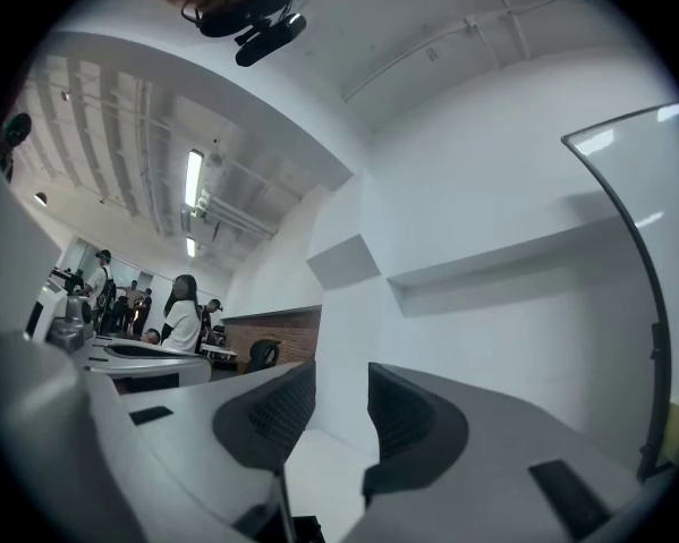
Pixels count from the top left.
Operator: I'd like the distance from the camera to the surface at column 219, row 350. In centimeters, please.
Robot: 251.2 cm
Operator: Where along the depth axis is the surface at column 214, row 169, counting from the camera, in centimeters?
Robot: 206.3 cm
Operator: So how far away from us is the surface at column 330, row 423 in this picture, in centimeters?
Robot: 58.3 cm
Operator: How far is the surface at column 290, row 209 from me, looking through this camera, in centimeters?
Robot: 258.0 cm
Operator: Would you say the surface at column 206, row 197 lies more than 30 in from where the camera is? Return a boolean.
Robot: true
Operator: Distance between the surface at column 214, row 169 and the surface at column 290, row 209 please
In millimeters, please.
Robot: 1355 mm
